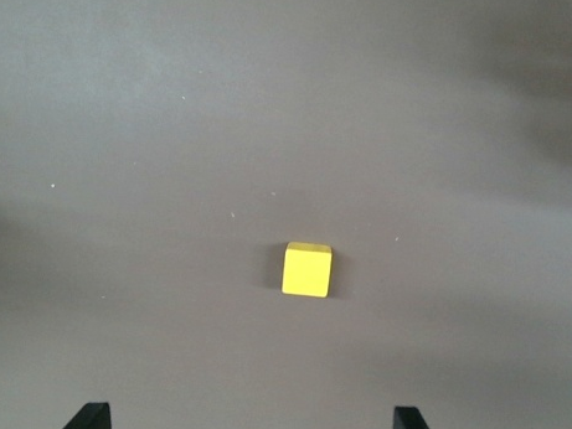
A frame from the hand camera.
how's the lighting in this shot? dim and soft, with faint shadows
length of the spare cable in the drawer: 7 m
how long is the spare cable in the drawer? the spare cable in the drawer is 7 m long.
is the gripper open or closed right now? it's open, with its two dark fingertips spread well apart.
I'd like to know the distance between the point at (366, 207) and the block at pixel (305, 268). Report lengths in inches. No need to be exact. Write numbers in words. Four inches
Could you estimate how far the block at pixel (305, 268) is from the camera, in inches? No need to be exact. Write numbers in words. Twenty-one inches
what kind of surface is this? it's a plain, flat grey surface with a few tiny light specks on it.
